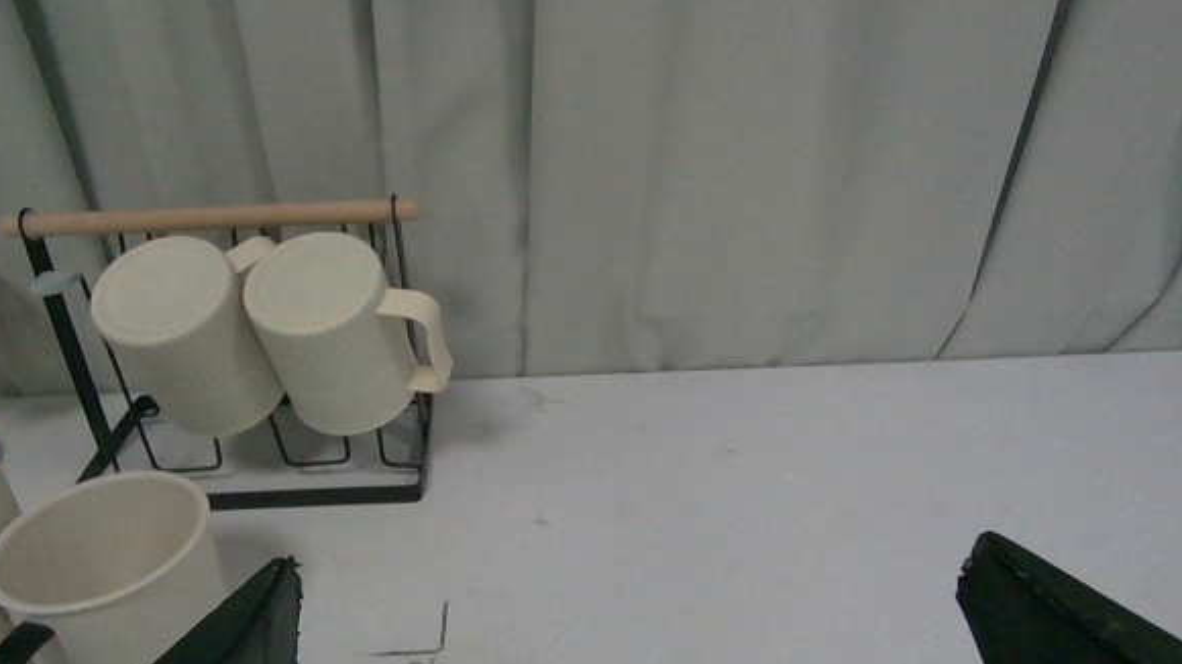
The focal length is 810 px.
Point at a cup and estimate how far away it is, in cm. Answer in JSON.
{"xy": [168, 300], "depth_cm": 41.7}
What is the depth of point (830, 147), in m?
0.531
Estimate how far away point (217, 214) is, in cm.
47.5
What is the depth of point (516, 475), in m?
0.531
